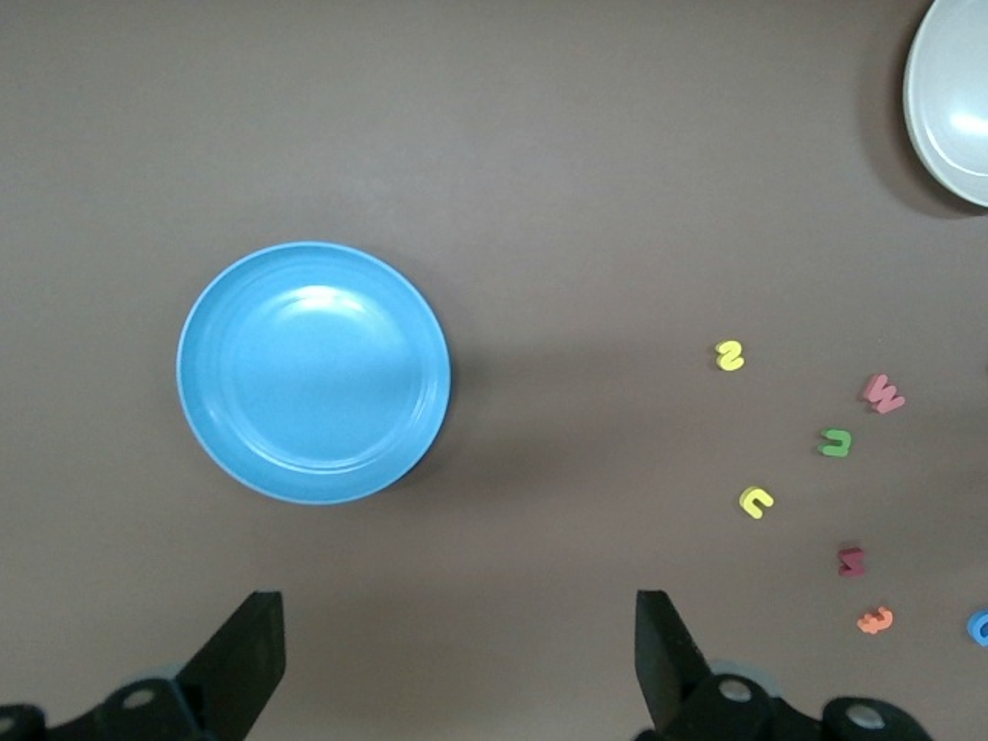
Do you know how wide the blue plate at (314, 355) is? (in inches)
Best guess: 7.7 inches.
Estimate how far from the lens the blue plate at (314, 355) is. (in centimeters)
That's 45.5 centimeters.
